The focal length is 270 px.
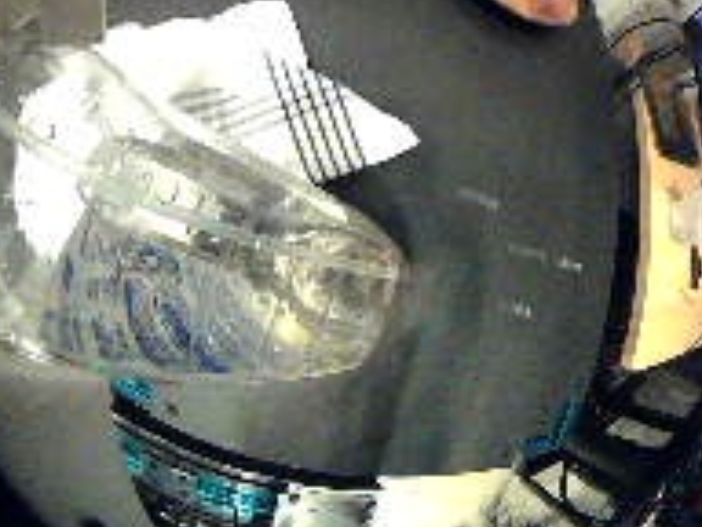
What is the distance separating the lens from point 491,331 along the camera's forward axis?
27.5 centimetres

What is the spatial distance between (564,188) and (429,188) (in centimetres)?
19.0

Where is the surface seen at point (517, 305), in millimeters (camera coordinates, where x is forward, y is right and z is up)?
(276, 176, -56)

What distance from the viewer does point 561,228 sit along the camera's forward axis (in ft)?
0.90

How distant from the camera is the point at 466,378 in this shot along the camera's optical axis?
277 millimetres

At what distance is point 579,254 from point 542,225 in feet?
0.25

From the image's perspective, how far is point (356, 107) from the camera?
0.677 ft

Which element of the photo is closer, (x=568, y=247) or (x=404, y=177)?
(x=404, y=177)

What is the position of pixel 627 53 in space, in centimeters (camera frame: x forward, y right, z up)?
(30.8, 66.6, 44.4)

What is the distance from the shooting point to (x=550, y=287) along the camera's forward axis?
279 mm

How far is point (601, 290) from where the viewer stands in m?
0.29

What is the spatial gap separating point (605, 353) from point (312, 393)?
1058 millimetres

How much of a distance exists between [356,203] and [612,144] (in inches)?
16.09

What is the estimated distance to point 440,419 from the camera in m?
0.28

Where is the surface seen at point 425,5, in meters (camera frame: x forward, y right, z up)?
(0.226, 0.083, 0.307)

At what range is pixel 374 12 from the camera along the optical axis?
0.731 feet

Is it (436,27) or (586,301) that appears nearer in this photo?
(436,27)

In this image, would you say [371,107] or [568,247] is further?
[568,247]

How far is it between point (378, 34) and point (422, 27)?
6.0 cm

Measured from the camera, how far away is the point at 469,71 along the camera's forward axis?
0.24 m

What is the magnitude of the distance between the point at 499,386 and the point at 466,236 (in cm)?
17.8
